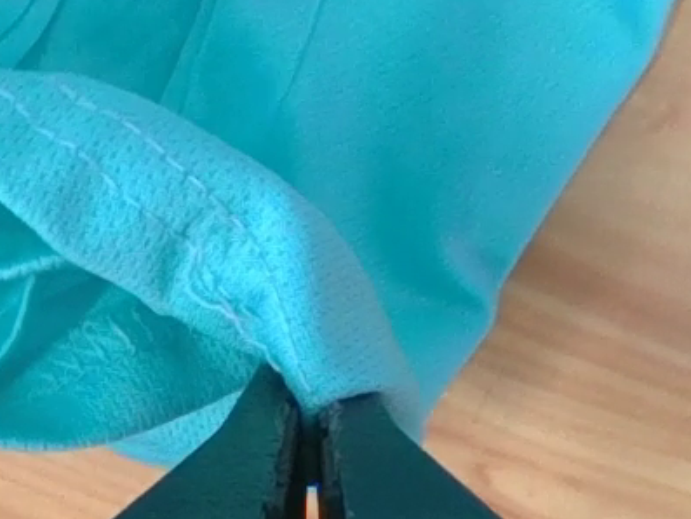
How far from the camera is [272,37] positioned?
0.800 ft

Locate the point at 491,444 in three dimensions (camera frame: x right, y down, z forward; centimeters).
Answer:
(3.4, 4.3, 26.1)

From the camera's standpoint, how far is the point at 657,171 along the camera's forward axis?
24.3 cm

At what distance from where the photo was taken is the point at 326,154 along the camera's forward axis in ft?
0.801

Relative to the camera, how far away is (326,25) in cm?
24.1

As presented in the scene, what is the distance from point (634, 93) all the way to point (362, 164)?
6.0 cm

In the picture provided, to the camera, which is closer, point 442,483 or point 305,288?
point 442,483

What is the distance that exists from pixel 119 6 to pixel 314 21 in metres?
0.045

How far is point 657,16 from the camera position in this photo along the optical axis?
0.232m

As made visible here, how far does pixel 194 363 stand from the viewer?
0.508 feet

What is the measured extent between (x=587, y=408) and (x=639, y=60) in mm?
78

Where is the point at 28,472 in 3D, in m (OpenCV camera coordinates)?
(-0.081, 0.054, 0.287)

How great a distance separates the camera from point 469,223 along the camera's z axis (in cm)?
24.5

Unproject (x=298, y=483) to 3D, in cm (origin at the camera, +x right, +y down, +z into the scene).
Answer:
(-0.4, 2.0, 10.0)

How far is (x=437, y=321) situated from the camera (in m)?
0.247

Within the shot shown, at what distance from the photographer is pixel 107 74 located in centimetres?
25.2

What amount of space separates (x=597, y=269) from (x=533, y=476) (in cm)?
5.1

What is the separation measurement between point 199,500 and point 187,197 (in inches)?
1.93

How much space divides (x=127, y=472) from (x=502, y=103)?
0.428 feet
